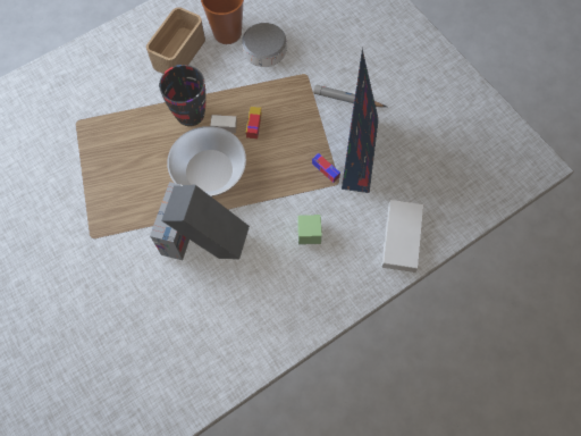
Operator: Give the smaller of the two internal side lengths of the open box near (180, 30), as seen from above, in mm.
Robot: 54mm
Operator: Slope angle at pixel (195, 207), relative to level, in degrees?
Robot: 57 degrees
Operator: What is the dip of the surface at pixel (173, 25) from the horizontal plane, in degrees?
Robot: 89 degrees
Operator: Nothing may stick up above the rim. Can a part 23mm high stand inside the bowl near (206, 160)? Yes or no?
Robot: yes
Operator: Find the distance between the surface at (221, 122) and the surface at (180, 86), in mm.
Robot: 100mm
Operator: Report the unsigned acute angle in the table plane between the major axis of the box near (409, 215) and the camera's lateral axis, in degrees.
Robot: 81 degrees
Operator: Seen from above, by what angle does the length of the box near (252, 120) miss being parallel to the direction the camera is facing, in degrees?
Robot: 8 degrees
